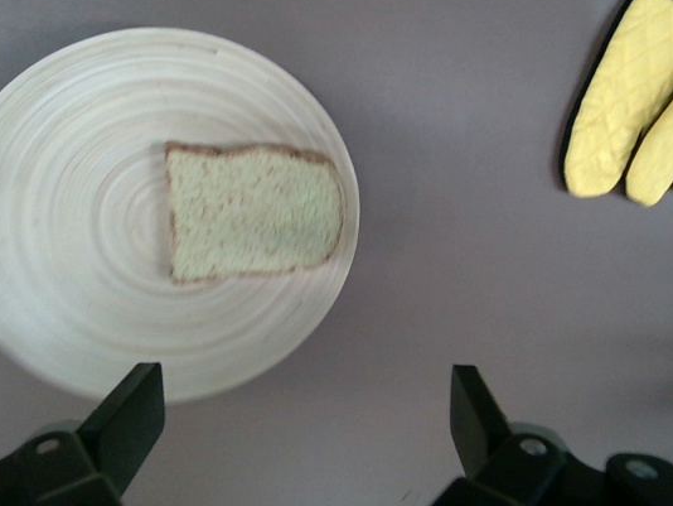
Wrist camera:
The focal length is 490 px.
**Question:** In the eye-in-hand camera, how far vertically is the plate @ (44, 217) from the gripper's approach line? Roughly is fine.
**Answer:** Should be 4 cm up.

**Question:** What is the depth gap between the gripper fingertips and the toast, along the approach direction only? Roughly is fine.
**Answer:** 24 cm forward.

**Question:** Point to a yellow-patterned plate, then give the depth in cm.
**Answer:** I can't see the yellow-patterned plate here.

